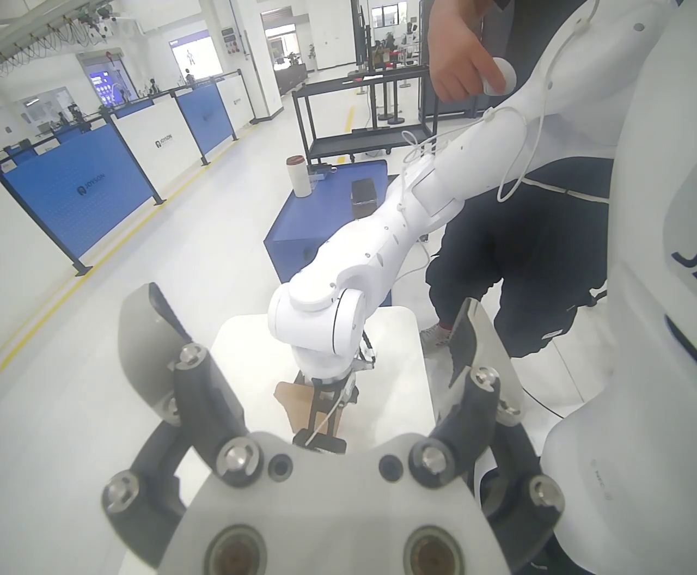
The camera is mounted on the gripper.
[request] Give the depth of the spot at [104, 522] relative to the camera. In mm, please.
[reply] approximately 987 millimeters
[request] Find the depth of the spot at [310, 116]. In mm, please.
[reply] approximately 1767 millimeters
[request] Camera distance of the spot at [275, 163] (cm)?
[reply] approximately 388.9 centimeters
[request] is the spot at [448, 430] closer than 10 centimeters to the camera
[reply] yes
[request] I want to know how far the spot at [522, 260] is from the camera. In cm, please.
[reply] approximately 60.5 centimeters
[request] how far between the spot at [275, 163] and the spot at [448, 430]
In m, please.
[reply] approximately 4.377 meters
